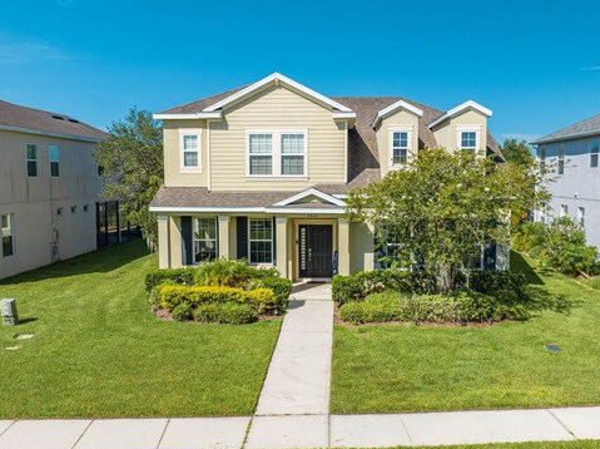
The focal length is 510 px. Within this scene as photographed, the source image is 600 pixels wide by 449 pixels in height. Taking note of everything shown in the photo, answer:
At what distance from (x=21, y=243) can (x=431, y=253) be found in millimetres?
17111

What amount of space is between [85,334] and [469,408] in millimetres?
9179

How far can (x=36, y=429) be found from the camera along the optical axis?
8.01m

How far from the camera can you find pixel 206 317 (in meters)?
13.6

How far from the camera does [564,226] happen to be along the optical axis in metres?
22.0

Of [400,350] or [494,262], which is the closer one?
[400,350]

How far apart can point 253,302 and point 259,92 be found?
7996 mm

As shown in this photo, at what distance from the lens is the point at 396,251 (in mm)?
15269

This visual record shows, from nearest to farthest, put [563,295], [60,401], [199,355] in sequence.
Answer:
[60,401]
[199,355]
[563,295]

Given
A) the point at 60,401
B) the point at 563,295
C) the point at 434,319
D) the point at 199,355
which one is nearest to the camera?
the point at 60,401

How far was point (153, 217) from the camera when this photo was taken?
22.4 meters

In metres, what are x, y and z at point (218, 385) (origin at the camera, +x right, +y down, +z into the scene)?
(-1.50, 2.98, 9.54)

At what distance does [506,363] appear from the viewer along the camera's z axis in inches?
411

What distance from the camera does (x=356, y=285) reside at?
1539cm

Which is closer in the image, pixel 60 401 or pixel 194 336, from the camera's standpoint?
pixel 60 401

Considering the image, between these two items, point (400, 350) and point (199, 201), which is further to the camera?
point (199, 201)

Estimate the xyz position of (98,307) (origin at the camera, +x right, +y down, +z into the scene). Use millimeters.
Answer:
(-6003, 2489, 15572)

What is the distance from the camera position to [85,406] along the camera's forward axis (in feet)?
28.5

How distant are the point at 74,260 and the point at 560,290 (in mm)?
21265

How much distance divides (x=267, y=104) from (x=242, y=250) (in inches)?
206

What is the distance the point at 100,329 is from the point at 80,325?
2.56 feet

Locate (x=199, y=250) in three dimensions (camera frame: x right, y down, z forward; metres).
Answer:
(-3.64, 0.94, 18.93)

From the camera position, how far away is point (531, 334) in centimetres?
1232
